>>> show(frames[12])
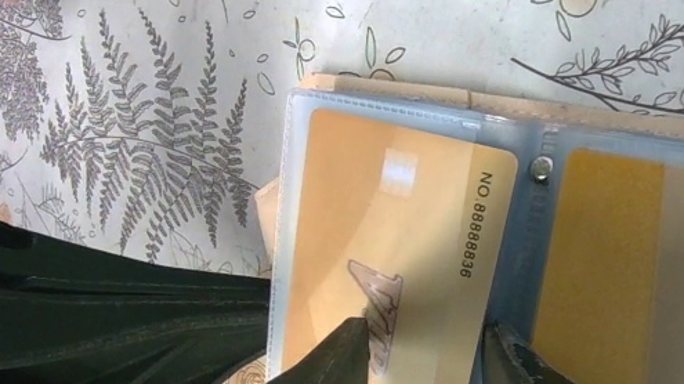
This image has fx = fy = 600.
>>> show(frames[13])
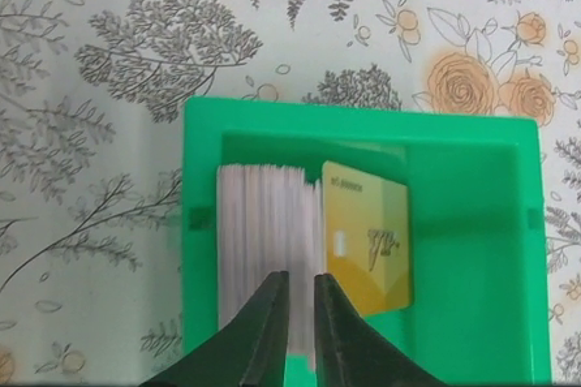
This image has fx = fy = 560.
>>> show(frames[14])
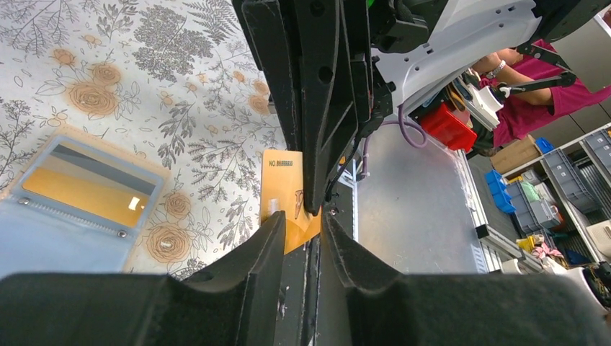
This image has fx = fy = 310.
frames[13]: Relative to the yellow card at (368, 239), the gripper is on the left.
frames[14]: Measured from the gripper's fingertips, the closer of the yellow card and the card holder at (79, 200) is the yellow card.
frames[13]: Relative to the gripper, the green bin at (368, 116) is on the right.
